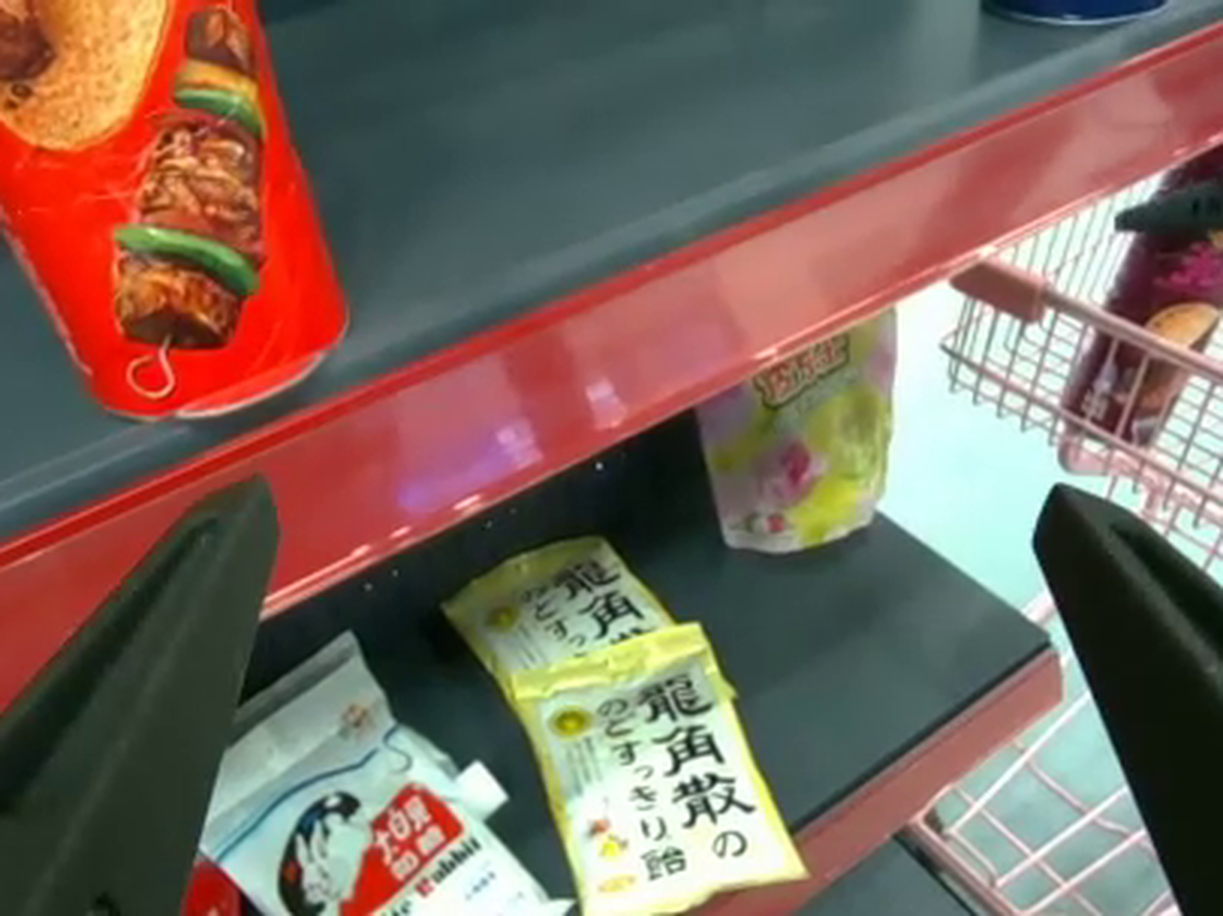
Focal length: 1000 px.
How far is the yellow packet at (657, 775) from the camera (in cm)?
61.0
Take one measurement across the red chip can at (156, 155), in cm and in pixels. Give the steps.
Real size ≈ 6.3 cm
Opposite edges: (6, 236), (276, 91)
Apparent size = sqrt((276 - 6)^2 + (236 - 91)^2) = 306 px
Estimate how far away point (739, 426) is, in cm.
70.2
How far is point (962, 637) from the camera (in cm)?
69.1
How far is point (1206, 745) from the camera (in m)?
0.10
